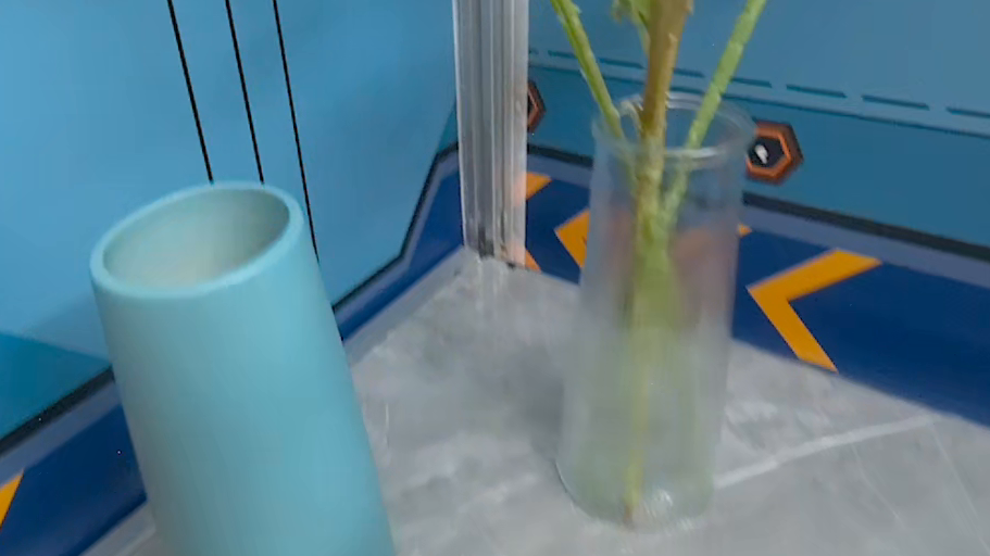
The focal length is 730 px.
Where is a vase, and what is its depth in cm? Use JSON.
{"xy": [251, 444], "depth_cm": 24.3}
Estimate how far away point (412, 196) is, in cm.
60.7
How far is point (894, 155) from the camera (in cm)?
45.8
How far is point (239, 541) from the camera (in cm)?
26.0
